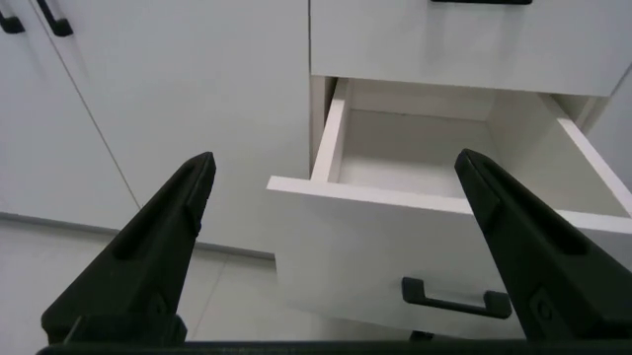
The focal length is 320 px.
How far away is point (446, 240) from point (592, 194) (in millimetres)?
206

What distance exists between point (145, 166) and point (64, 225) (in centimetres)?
47.4

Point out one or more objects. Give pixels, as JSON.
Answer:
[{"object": "open drawer", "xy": [375, 192]}]

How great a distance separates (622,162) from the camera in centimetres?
44.8

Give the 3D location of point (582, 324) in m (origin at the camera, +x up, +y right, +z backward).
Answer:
(-0.031, 0.058, -0.070)

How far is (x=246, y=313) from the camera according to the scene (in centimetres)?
71.1

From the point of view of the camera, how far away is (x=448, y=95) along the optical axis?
0.63 metres

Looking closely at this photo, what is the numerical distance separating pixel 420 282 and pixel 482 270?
0.06 meters

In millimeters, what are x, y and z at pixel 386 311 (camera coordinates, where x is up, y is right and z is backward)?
(-152, 86, -383)

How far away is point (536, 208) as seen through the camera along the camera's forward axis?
9.4 cm

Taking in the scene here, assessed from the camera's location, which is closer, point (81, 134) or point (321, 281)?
point (321, 281)

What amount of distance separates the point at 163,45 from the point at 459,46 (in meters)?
0.39

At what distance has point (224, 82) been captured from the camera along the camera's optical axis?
0.46 m

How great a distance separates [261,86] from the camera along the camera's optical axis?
456mm

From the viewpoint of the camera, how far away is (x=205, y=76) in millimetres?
461

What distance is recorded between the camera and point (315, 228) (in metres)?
0.30

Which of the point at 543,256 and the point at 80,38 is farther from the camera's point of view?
the point at 80,38

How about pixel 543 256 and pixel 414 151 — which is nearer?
pixel 543 256
